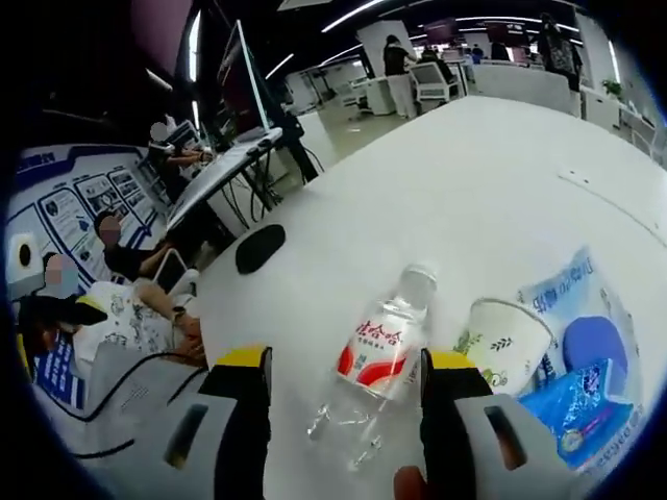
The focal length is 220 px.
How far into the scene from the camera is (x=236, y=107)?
0.38 m

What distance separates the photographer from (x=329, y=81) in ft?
13.47

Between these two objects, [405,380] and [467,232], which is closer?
[405,380]

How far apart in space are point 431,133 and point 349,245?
1.267 ft

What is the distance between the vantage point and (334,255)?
0.930ft

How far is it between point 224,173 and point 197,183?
0.508 feet

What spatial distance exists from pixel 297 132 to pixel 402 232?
0.39m

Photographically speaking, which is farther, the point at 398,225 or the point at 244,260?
the point at 244,260

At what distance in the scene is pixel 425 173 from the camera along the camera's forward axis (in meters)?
0.34

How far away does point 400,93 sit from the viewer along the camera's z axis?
8.543 feet

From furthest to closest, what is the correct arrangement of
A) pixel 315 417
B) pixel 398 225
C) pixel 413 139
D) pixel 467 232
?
pixel 413 139, pixel 398 225, pixel 467 232, pixel 315 417

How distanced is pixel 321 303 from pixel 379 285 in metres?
0.07

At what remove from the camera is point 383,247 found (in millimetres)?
261

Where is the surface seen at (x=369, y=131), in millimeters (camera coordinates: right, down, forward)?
(401, -1886, 3005)

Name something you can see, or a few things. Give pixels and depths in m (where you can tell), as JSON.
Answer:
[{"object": "black mouse", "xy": [258, 248], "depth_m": 0.337}, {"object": "clear plastic bottle", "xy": [375, 359]}, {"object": "paper cup", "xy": [502, 335], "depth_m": 0.093}, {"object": "white table", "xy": [459, 188], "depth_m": 0.281}]

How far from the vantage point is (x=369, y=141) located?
2.69 metres

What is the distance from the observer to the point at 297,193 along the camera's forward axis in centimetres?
46.5

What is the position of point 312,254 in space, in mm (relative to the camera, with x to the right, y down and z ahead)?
(-43, 1, 302)
